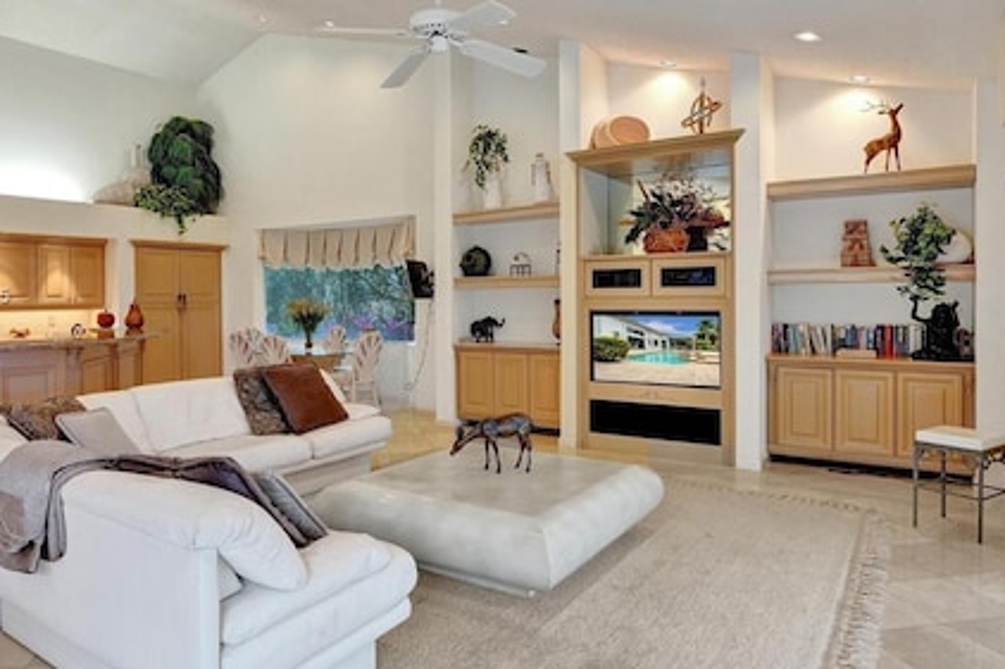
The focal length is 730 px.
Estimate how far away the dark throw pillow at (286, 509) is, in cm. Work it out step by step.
Edge pixels: (256, 471), (316, 541)
Actual span ≈ 30.7 cm
Span in the image = √((316 - 256)² + (541 - 471)²) = 92 px
Depth = focal length · actual span / span in the image = 730 · 30.7 / 92 = 243.6 cm
